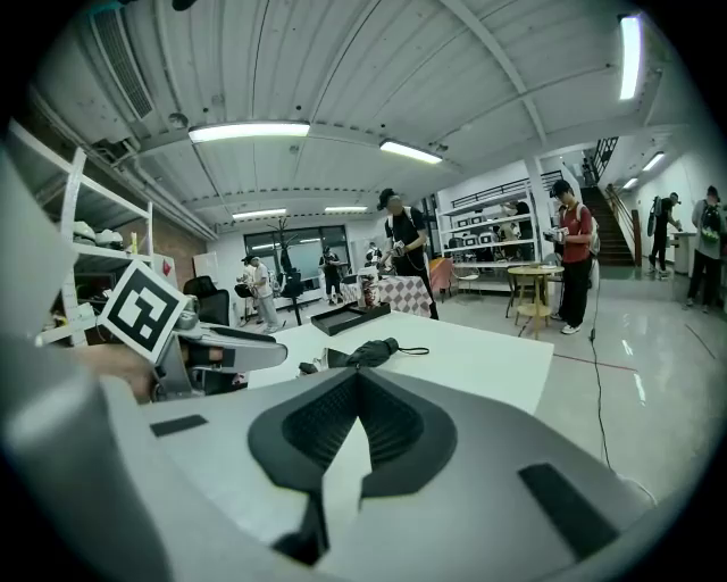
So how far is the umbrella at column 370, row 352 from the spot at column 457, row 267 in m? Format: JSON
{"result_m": 3.63}
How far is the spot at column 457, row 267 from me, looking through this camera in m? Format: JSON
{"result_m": 3.35}
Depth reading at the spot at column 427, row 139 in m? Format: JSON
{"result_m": 2.19}
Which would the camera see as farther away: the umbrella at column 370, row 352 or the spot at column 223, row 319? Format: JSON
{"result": "spot at column 223, row 319"}
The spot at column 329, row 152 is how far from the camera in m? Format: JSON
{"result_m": 2.36}
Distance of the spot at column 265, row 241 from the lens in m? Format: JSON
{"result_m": 4.63}
